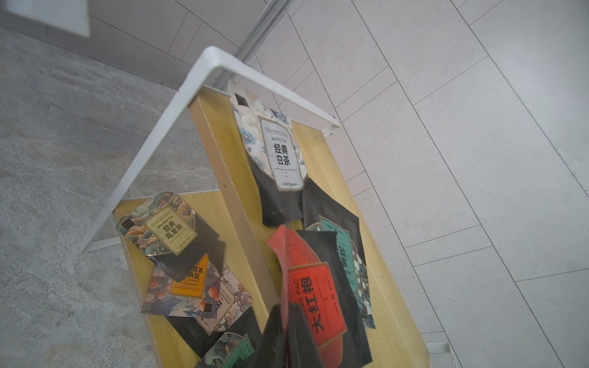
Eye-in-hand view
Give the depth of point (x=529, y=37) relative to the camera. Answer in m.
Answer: 0.317 meters
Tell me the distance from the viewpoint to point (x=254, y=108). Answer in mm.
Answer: 146 millimeters
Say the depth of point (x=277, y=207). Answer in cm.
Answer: 12.6 centimeters
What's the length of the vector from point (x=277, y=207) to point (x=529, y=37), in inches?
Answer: 19.0 inches
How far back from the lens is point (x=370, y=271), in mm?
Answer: 210 millimeters
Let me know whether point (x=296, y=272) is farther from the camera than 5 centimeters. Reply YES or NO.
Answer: YES
